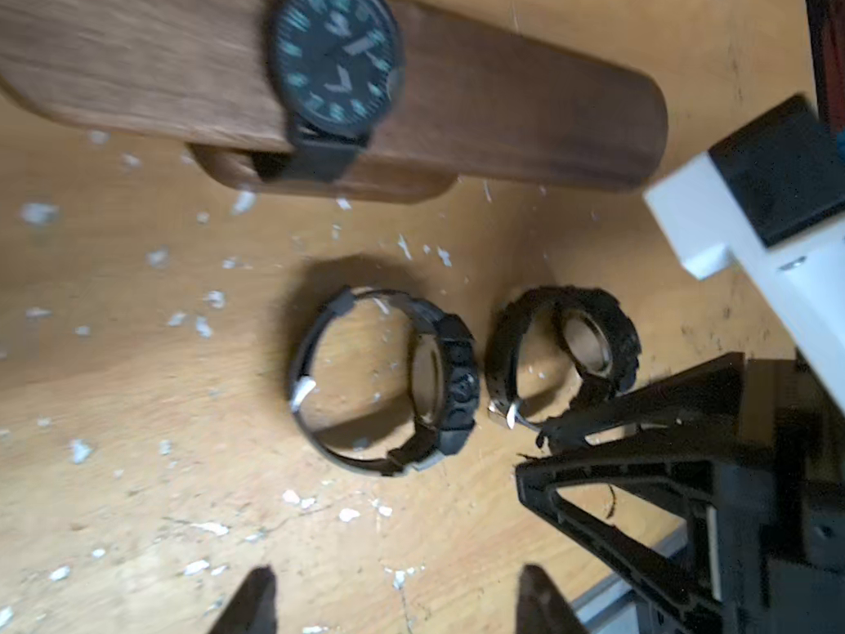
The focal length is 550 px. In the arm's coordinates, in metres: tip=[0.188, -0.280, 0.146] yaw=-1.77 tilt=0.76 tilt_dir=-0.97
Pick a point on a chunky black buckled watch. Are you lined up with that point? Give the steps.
Chunky black buckled watch: pixel (444, 379)
Spot straight below the gripper: (183, 437)
Error right in the picture ≈ 0.091 m
Error up in the picture ≈ 0.019 m
Picture right, in the arm's axes = (cos(yaw), sin(yaw)) = (cos(-1.77), sin(-1.77)) = (-0.198, -0.980)
Picture up, in the arm's axes = (-sin(yaw), cos(yaw)) = (0.980, -0.198)
Move = error right × picture right + error up × picture up = 0.091 × (-0.198, -0.980) + 0.019 × (0.980, -0.198) = (0.001, -0.093) m
Goal = tip + move = (0.188, -0.280) + (0.001, -0.093) = (0.189, -0.373) m
Distance to move = √(0.001² + (-0.093)²) = 0.093 m
Lined up (within 0.02 m)? 0.093 ≥ 0.02, so no
